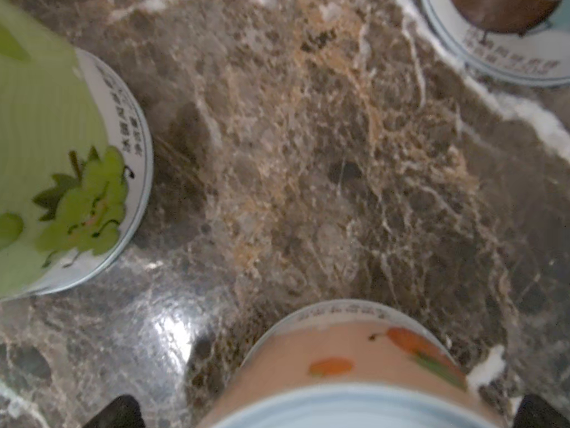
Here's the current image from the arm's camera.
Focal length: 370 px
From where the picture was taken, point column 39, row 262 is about 9.5 centimetres away.
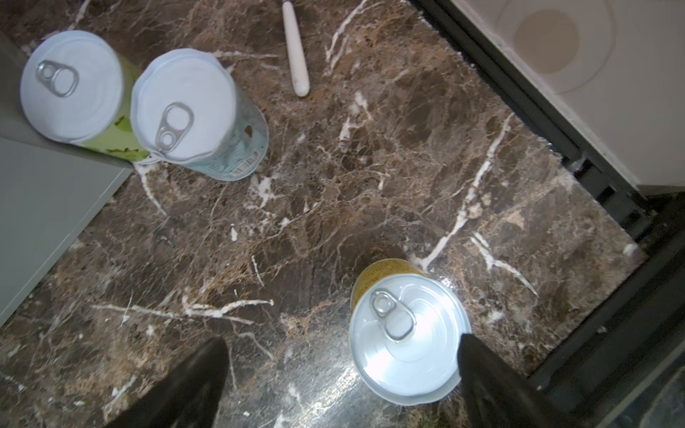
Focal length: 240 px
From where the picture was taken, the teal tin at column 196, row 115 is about 16.2 centimetres away.
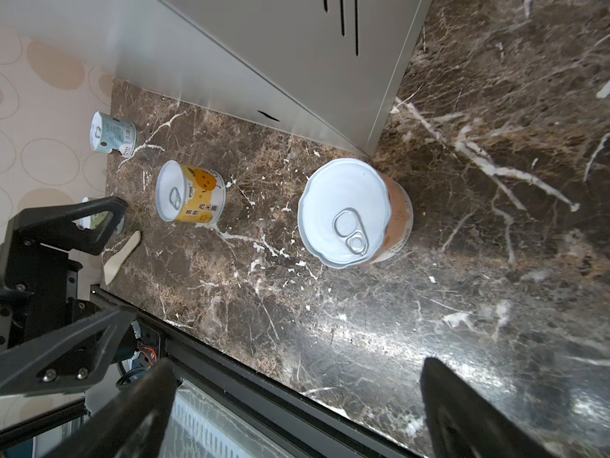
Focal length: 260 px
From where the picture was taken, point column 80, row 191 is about 65.0 centimetres away.
